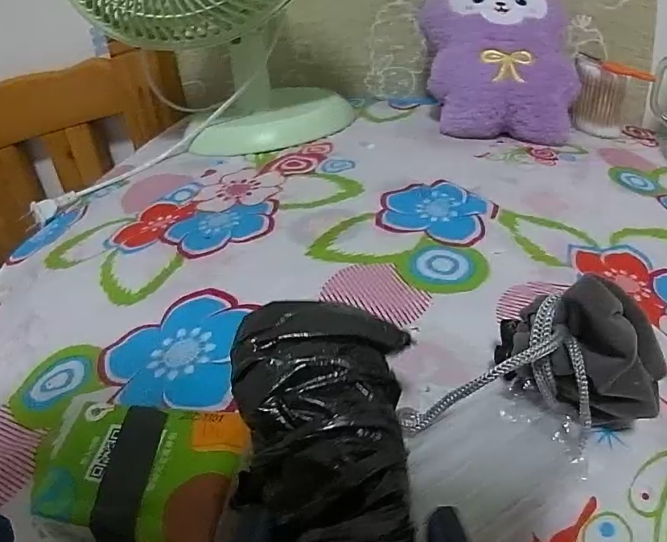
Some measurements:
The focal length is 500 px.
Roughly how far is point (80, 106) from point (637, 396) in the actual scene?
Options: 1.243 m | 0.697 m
0.697 m
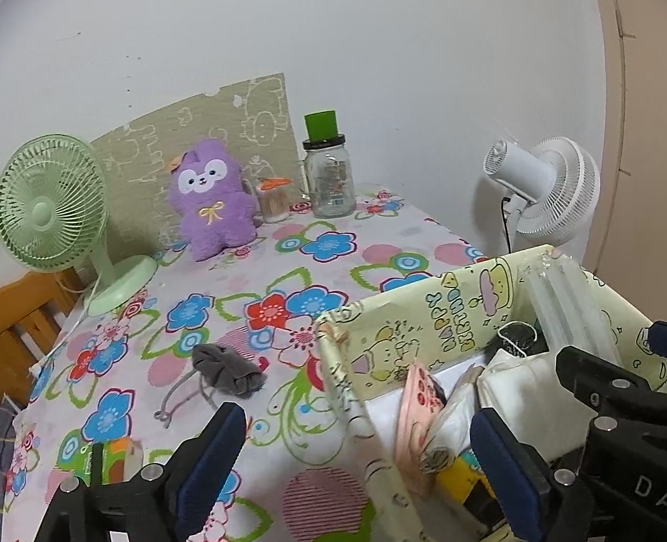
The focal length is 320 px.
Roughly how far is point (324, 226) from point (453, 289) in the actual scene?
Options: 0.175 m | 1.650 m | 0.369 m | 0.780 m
0.369 m
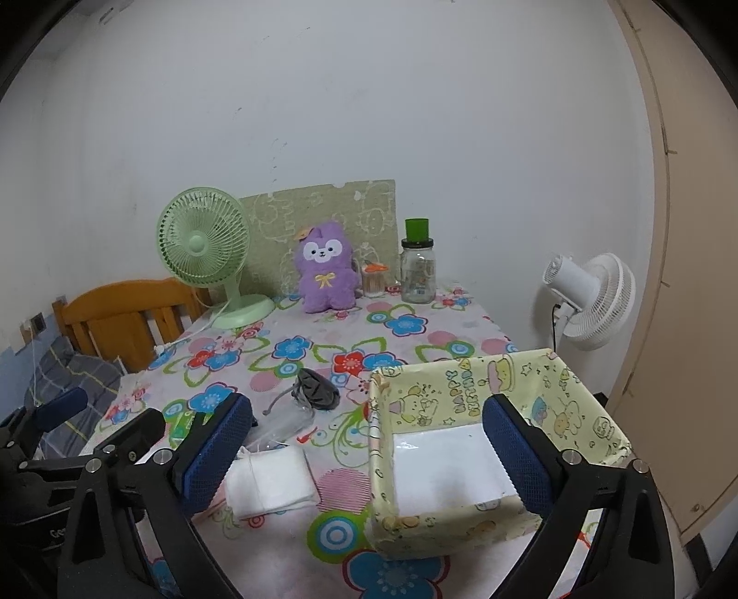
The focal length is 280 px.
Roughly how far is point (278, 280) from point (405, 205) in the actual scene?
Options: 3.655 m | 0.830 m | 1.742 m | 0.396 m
0.396 m
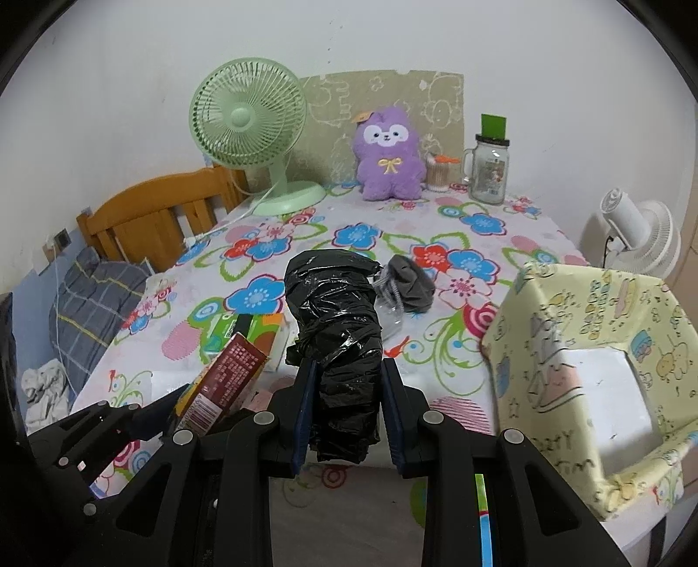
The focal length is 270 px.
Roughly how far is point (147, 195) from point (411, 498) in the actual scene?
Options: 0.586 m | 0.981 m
0.981 m
